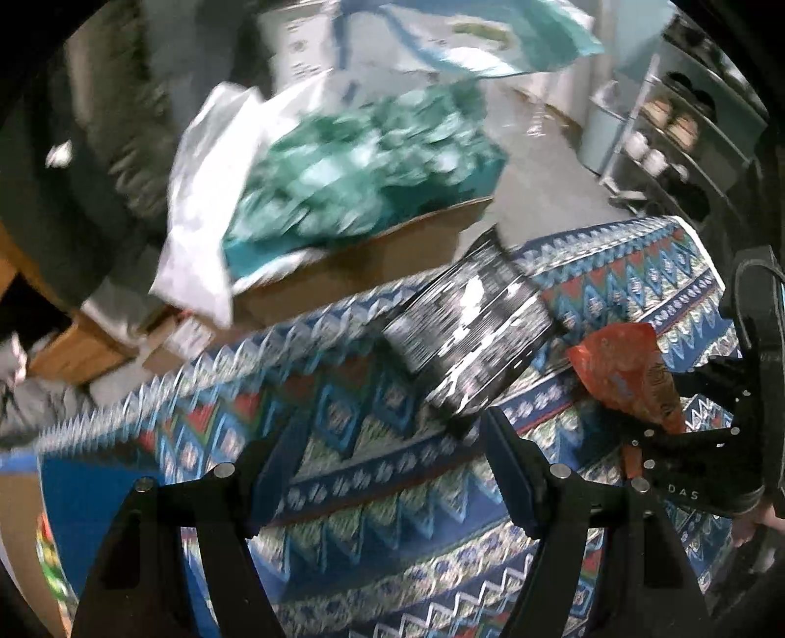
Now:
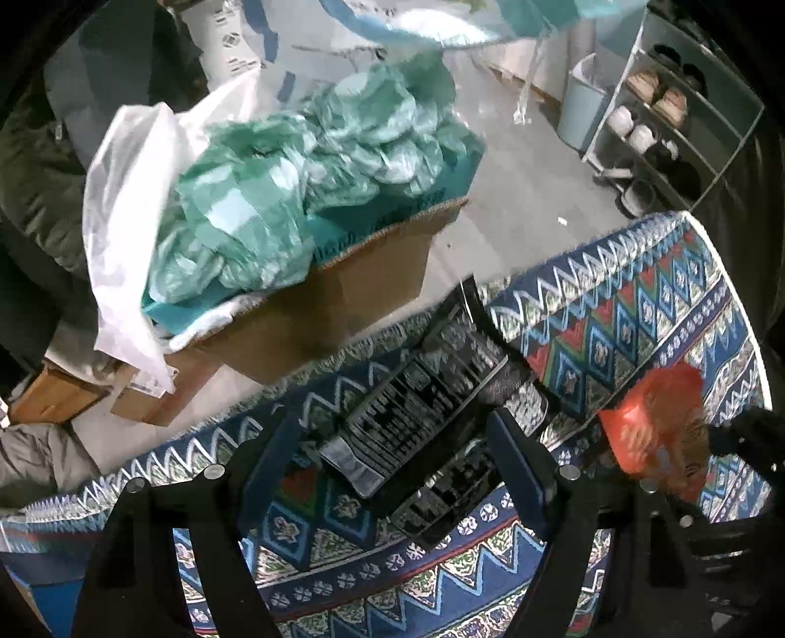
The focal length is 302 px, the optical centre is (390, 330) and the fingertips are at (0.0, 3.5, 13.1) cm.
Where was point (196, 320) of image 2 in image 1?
[265, 265]
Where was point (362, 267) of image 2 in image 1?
[401, 245]
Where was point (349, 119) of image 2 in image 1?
[409, 122]
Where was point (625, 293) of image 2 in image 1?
[616, 267]
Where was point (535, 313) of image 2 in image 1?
[541, 265]
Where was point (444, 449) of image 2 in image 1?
[474, 339]
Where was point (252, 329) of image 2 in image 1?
[300, 288]
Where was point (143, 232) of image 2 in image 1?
[228, 188]
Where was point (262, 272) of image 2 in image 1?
[341, 220]
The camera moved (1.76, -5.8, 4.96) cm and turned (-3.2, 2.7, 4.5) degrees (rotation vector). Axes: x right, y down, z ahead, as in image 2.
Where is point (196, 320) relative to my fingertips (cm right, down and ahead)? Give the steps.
In image 1: (265, 265)
Lens distortion: too large to triangulate
Depth ≈ 20.3 cm
Right of the camera ≈ -15.3 cm
Down from the camera ≈ -0.8 cm
From the fingertips = (right, down, depth) − fingertips = (-15.3, -0.8, 20.3) − (0.0, 3.5, 13.1) = (-15.3, -4.3, 7.2) cm
Would the fingertips close on that exact spot? no
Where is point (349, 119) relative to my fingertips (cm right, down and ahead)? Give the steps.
In image 1: (409, 122)
Lens distortion: too large to triangulate
Depth ≈ 15.7 cm
Right of the camera ≈ -2.7 cm
Down from the camera ≈ -13.5 cm
From the fingertips = (right, down, depth) − fingertips = (-2.7, -13.5, 15.7) − (0.0, 3.5, 13.1) = (-2.7, -17.0, 2.6) cm
Would the fingertips close on that exact spot? no
